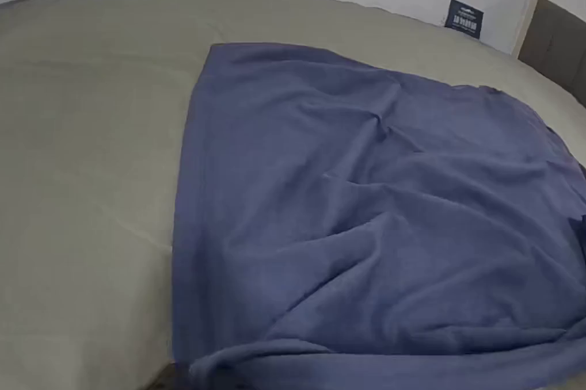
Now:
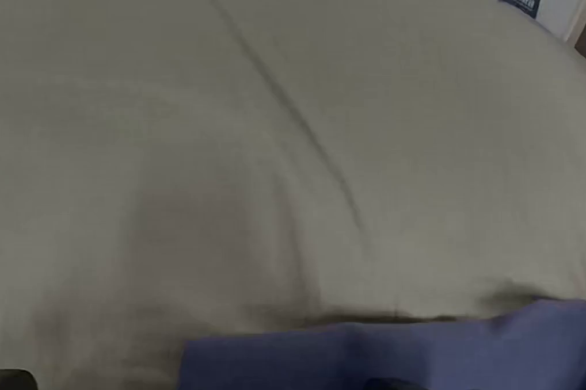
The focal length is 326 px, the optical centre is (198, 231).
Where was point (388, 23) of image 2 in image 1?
[317, 38]
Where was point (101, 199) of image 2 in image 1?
[180, 83]
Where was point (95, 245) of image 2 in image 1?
[179, 92]
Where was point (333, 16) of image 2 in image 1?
[283, 36]
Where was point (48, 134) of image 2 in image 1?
[150, 69]
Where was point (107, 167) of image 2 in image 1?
[180, 76]
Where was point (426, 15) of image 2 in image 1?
[349, 35]
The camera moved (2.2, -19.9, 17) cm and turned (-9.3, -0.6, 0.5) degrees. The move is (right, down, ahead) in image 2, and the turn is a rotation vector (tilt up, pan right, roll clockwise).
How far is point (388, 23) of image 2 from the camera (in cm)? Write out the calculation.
Match in image 1: (317, 38)
Lens distortion: too large to triangulate
Depth ≈ 23.6 cm
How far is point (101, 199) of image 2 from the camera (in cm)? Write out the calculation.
Match in image 1: (180, 83)
Lens distortion: too large to triangulate
Depth ≈ 13.1 cm
